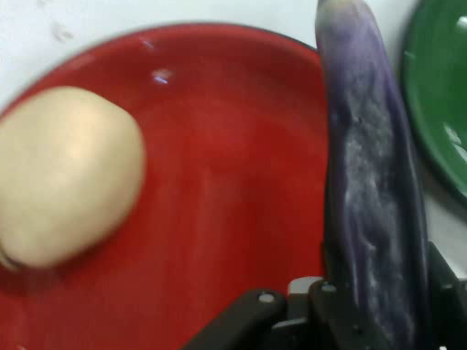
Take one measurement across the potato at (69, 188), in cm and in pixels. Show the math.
Real size ≈ 8.6 cm
Opposite edges: (69, 87), (69, 259)
Size in the image = 259 - 87 = 172 px
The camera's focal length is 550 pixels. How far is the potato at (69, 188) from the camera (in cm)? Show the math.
Depth = focal length * real size / size in the image = 550 * 8.6 / 172 = 27.5 cm
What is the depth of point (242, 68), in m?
0.328
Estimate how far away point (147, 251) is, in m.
0.305
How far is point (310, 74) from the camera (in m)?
0.309
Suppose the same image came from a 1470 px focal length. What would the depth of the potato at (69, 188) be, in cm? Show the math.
Depth = focal length * real size / size in the image = 1470 * 8.6 / 172 = 73.5 cm
